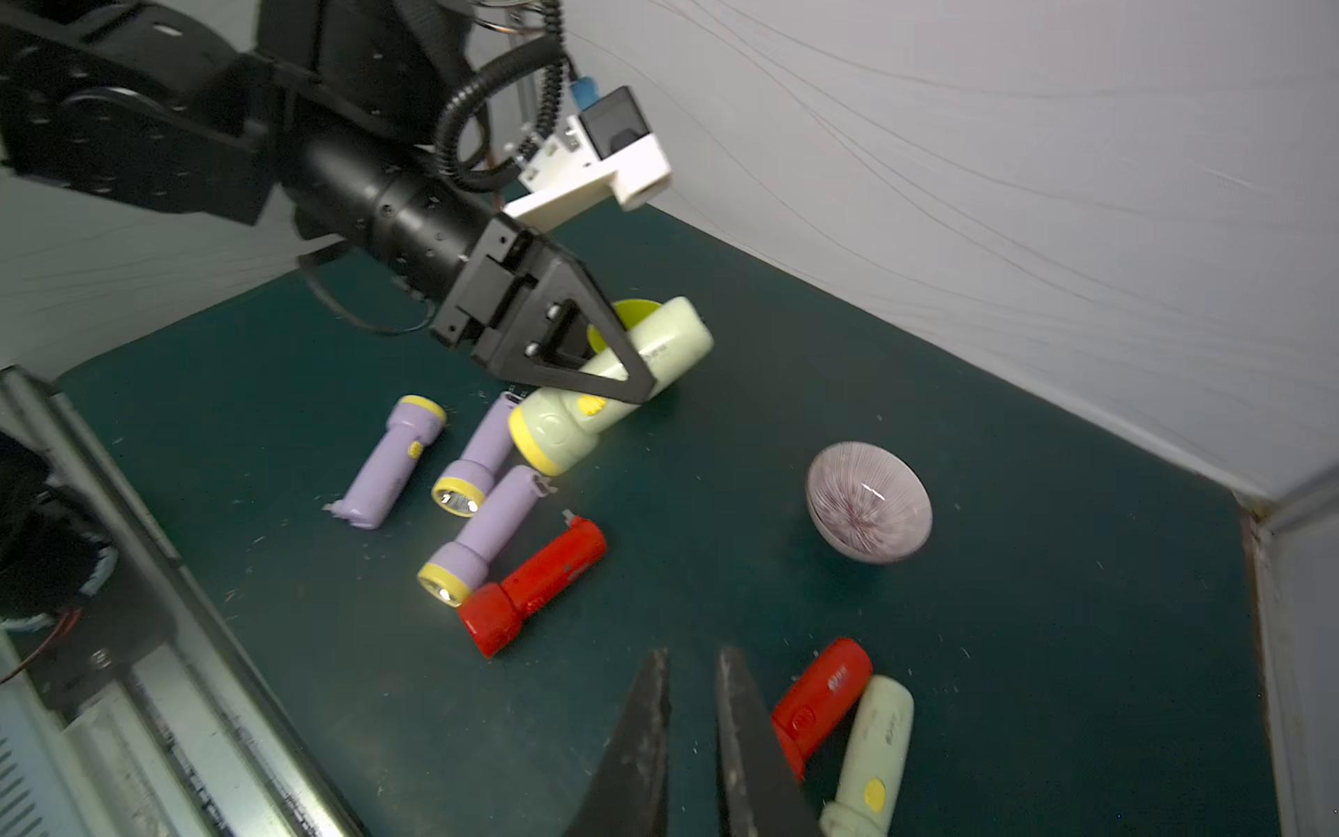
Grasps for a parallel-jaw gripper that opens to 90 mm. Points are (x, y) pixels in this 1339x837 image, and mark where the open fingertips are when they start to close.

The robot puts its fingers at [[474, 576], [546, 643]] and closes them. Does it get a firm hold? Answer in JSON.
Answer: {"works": false, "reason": "blocked"}

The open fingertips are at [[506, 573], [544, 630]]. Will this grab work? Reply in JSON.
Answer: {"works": true}

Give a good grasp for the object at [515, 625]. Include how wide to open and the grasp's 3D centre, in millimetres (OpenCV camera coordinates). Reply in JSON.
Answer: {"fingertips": [[513, 565], [554, 624]], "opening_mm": 63, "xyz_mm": [-130, 147, 399]}

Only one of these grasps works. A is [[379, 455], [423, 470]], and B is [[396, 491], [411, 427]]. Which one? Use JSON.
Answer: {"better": "A", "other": "too_narrow"}

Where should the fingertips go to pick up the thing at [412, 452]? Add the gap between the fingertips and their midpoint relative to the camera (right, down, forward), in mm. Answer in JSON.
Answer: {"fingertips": [[372, 446], [435, 469]], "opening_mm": 73, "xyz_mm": [-283, 46, 468]}

